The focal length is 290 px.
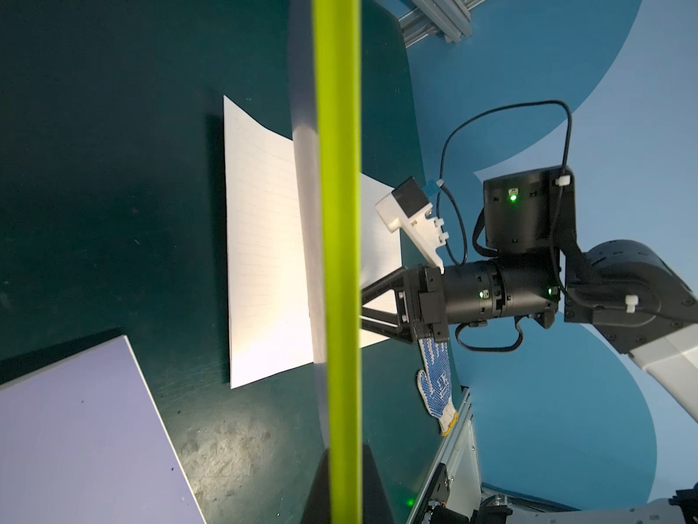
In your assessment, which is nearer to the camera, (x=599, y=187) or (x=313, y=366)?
(x=313, y=366)

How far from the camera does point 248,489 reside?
229 millimetres

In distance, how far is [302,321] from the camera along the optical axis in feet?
0.937

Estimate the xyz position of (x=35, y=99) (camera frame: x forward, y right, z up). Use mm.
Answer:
(156, -164, 79)

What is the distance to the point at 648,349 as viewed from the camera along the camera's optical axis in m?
0.220

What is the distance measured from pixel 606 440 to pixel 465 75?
2.344 ft

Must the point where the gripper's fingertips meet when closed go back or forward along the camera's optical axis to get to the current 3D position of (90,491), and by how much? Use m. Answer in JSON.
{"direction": "forward", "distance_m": 0.060}

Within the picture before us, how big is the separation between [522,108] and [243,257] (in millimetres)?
529

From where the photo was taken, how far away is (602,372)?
0.547 metres

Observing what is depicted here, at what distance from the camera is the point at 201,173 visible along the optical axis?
22.1 cm

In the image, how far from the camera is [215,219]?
22.6 cm

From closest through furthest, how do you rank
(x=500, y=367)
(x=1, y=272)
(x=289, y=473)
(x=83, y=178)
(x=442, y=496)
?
(x=1, y=272) → (x=83, y=178) → (x=289, y=473) → (x=442, y=496) → (x=500, y=367)

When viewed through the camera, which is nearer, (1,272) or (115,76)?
(1,272)

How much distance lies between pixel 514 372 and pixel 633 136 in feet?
1.465

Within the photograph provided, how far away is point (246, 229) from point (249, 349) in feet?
0.303

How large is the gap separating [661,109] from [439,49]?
1.128 feet

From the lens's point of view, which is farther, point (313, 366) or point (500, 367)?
point (500, 367)

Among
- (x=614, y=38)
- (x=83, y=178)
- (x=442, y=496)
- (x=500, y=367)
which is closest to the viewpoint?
(x=83, y=178)

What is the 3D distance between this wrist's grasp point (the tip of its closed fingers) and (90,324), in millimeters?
164

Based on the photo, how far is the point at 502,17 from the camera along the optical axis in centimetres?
50.1

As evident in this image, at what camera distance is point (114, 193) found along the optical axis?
178 mm

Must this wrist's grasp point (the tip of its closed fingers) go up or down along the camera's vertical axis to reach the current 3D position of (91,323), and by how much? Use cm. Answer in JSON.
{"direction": "up", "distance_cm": 2.3}

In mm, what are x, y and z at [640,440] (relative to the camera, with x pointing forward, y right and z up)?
(541, 553, -316)

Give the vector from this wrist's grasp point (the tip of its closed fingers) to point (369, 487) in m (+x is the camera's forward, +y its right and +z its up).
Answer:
(-0.023, 0.006, 0.004)

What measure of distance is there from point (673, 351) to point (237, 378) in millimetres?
330

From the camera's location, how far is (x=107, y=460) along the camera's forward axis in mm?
159

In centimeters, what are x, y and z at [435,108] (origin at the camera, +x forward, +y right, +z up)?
(58.3, 16.6, 27.6)
